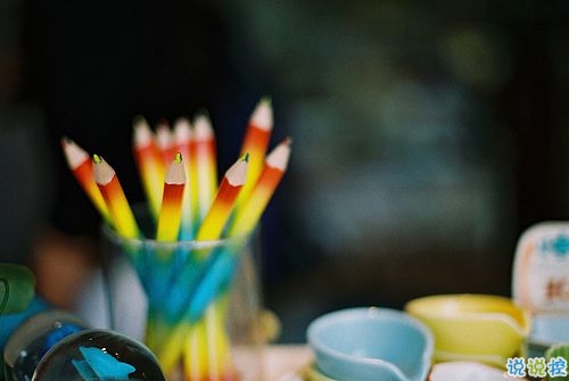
how long is the yellow plastic container actually, not in the image
Give it in centimetres. Just the number.
6.6
what length is the glass rim
Give it in centimetres. Just the number.
7.4
Work out how far the glass rim is from the camera's viewpoint. Give it in centimetres. Just the number.
60.8
what depth is the yellow plastic container at
Give it in centimetres. Just the number.
64.3
